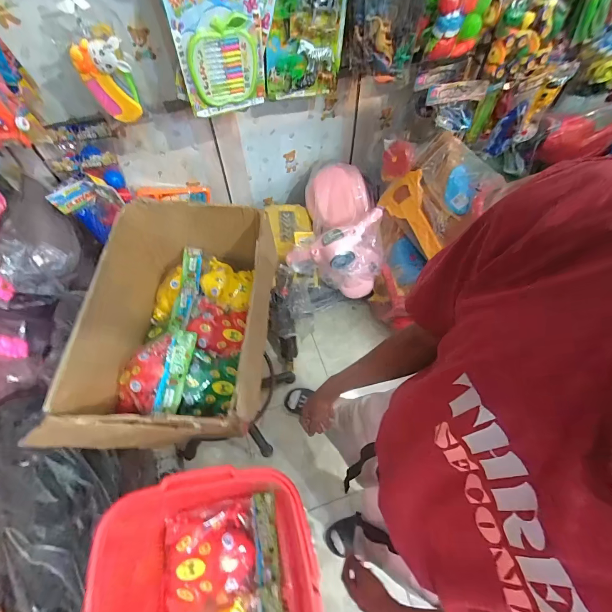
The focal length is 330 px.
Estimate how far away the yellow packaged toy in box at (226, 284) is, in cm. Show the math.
Edges: (201, 276), (251, 295)
Actual size ≈ 13.9 cm
Apparent size = √((251 - 201)² + (295 - 276)²) = 53 px
Distance = focal length × actual size / apparent size = 330 × 13.9 / 53 = 86.5 cm
